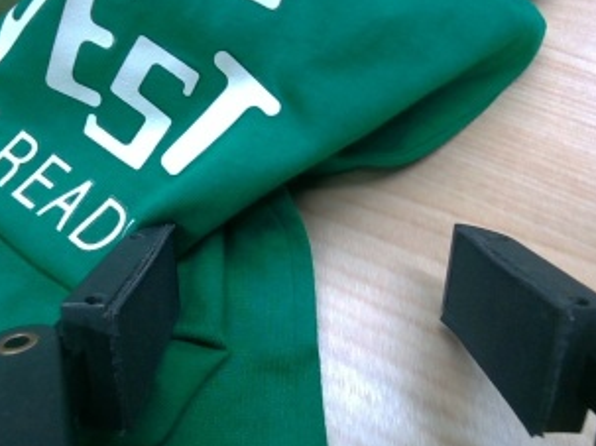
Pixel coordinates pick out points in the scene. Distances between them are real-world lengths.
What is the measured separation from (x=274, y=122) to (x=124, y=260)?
0.139 ft

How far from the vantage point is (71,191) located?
94 millimetres

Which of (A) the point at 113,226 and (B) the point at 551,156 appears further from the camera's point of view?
(B) the point at 551,156

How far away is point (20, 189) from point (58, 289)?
0.03 metres

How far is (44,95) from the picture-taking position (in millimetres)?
97

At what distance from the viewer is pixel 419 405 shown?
0.10 metres

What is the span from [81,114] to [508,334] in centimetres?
9.9

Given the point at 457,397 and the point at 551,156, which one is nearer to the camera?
the point at 457,397

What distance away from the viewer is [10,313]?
0.09 m

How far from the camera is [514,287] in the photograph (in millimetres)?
71

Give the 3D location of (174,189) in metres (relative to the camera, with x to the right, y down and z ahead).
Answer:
(-0.026, -0.007, 0.090)

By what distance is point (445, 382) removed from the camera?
98 millimetres

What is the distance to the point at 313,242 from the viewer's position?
0.11 meters

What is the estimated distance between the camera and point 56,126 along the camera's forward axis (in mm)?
98

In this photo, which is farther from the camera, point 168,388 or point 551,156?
point 551,156

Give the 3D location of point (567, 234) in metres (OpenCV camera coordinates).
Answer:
(0.073, 0.003, 0.119)

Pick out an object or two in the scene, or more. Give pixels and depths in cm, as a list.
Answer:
- shirt [154,107]: 9.5 cm

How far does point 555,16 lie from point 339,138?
135 millimetres
